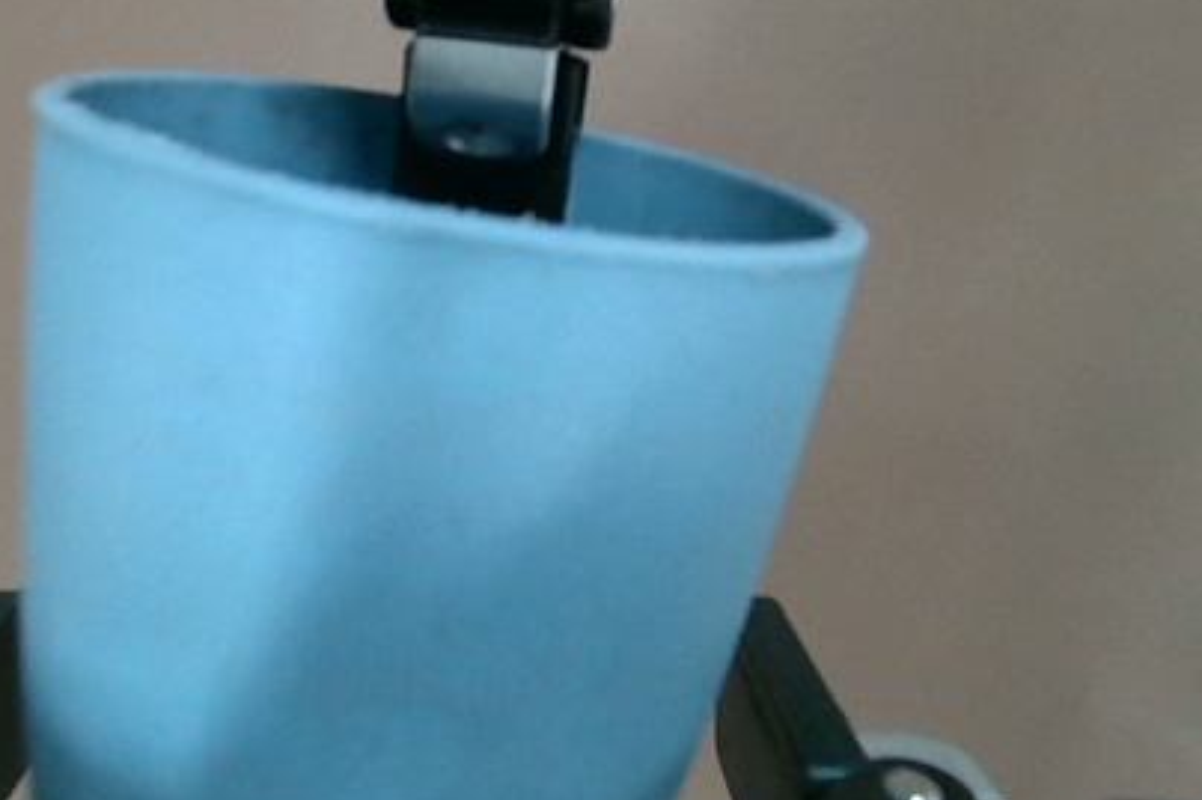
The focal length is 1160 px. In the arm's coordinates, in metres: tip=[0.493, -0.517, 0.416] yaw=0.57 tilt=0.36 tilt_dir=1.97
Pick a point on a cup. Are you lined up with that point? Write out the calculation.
Cup: pixel (409, 515)
Spot straight below the gripper: (377, 665)
Error right in the picture ≈ 0.003 m
Error up in the picture ≈ 0.019 m
Picture right, in the arm's axes = (cos(yaw), sin(yaw)) = (cos(0.57), sin(0.57)) = (0.842, 0.540)
Picture up, in the arm's axes = (-sin(yaw), cos(yaw)) = (-0.540, 0.842)
Move = error right × picture right + error up × picture up = 0.003 × (0.842, 0.540) + 0.019 × (-0.540, 0.842) = (-0.008, 0.018) m
Goal = tip + move = (0.493, -0.517) + (-0.008, 0.018) = (0.485, -0.499) m
Distance to move = √((-0.008)² + 0.018²) = 0.01970 m
Lined up (within 0.02 m)? 0.01970 < 0.02, so yes
